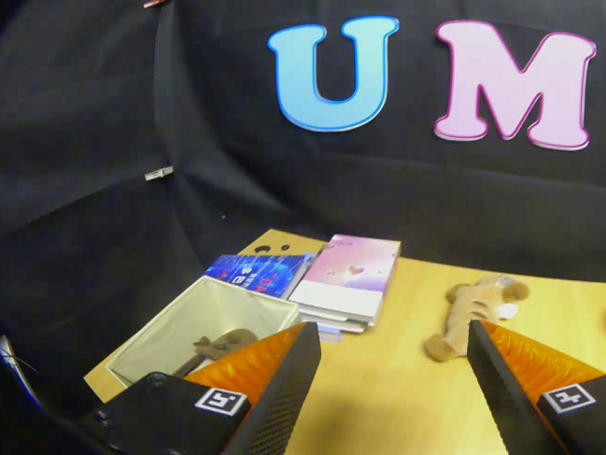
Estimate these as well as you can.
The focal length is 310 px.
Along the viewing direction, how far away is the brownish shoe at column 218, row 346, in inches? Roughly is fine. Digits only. 18
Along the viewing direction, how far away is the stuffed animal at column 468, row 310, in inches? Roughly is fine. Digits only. 18
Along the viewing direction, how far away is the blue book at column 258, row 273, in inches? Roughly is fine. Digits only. 27
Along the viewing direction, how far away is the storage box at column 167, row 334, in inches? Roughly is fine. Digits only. 17
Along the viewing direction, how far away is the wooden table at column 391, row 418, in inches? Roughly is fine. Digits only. 14
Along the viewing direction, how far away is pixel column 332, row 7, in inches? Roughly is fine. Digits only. 22
